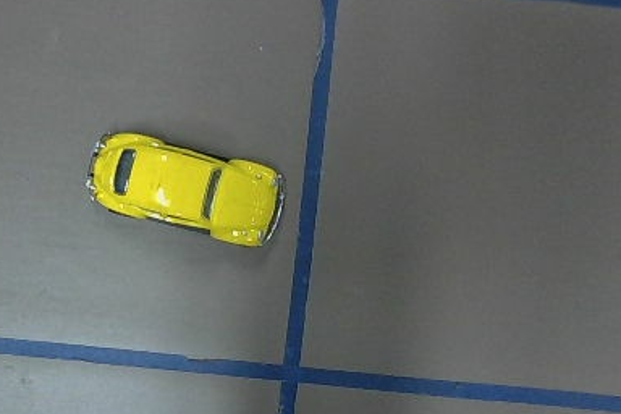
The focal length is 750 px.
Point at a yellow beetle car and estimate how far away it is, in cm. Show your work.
Location: (143, 177)
Endpoints: (89, 164), (280, 212)
Span in the image = sqrt((280 - 89)^2 + (212 - 164)^2) = 197 px
True span ≈ 11.5 cm
Distance from the camera = focal length * true span / span in the image = 750 * 11.5 / 197 = 43.8 cm
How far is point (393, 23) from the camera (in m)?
0.439
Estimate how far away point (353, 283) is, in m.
0.452
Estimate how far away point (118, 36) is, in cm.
44.0
